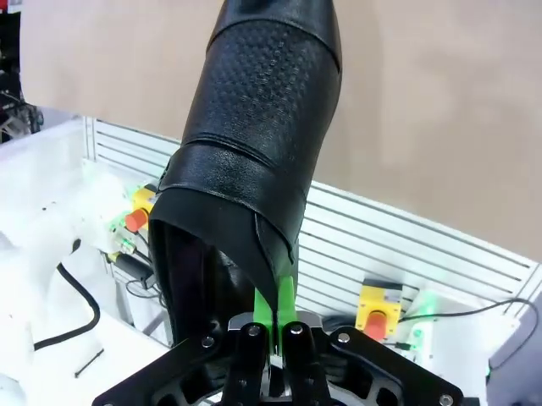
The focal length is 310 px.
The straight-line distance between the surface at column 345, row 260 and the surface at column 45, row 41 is 705 millimeters.
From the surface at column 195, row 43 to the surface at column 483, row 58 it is 305 millimeters.
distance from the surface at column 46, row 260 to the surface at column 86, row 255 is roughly 1529 millimeters
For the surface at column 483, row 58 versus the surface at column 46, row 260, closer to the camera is the surface at column 483, row 58.
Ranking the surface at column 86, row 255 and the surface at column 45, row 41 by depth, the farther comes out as the surface at column 86, row 255.
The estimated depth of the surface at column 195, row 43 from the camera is 311 millimeters.
